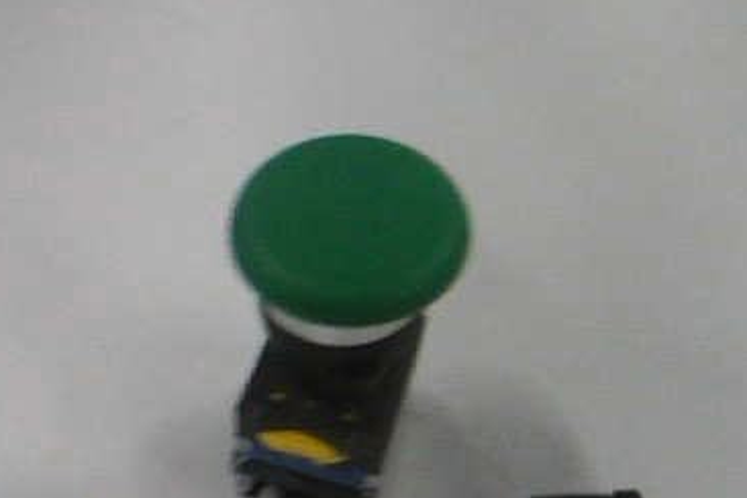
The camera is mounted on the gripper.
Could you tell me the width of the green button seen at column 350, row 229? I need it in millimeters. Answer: 37 mm
